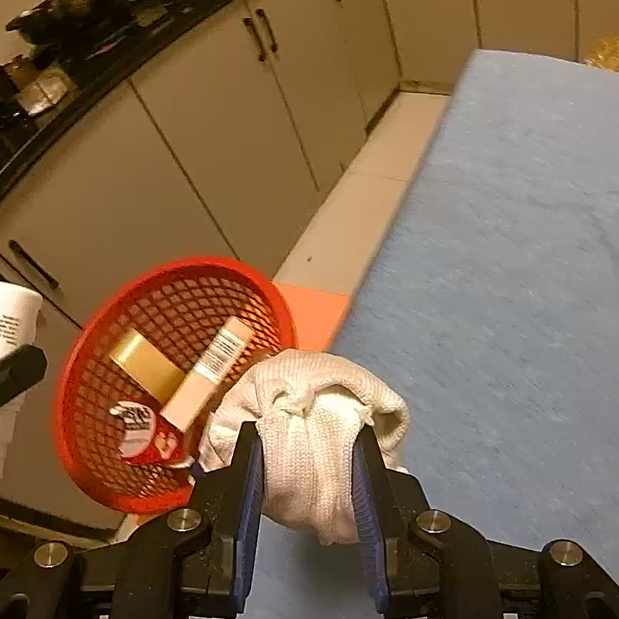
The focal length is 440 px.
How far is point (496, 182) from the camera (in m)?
0.320
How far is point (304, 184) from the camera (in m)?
1.303
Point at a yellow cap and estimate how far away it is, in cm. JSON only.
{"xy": [136, 355], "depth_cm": 33.6}
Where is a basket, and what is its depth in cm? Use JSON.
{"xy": [180, 303], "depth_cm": 39.0}
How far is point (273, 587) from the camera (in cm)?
21.0
